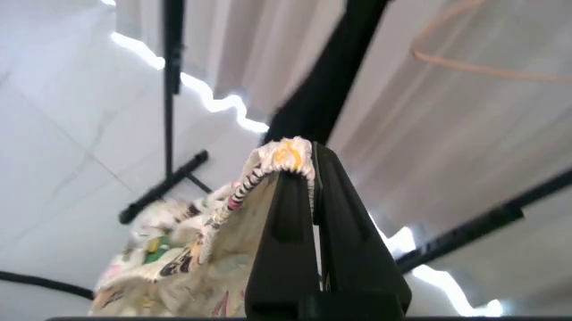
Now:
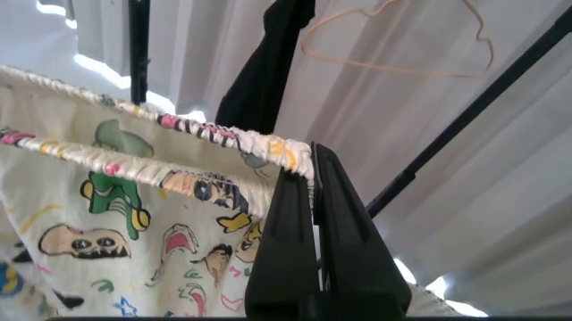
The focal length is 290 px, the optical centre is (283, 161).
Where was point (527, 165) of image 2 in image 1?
out of view
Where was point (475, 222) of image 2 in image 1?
[556, 250]
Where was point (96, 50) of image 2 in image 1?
[133, 27]
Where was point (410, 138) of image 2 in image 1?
[486, 146]
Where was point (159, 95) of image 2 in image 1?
[195, 78]
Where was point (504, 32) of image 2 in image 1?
out of view
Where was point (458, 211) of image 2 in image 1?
[533, 235]
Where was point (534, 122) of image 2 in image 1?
out of view
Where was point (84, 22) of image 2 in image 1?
out of view
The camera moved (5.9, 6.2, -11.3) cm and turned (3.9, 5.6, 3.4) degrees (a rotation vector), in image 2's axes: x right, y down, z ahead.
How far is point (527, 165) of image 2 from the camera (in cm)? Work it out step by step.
In image 1: out of view, so can't triangulate
Estimated depth ≈ 84.8 cm
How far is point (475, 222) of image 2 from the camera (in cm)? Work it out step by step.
In image 1: (556, 250)
Lens distortion: small
Without the rotation = (556, 250) rotated by (-3.9, -5.6, -3.4) degrees = (517, 249)
Disparity in x = 517 - 475 = 42 px
Pixels from centre = 517 - 283 = 234 px
Depth = (focal length · move right - pixels from centre · move ahead) / disparity = (290 · 5.9 - 234 · (-11.3)) / 42 = (1711 - (-2644.2)) / 42 = 4355.2 / 42 = 103.7 cm
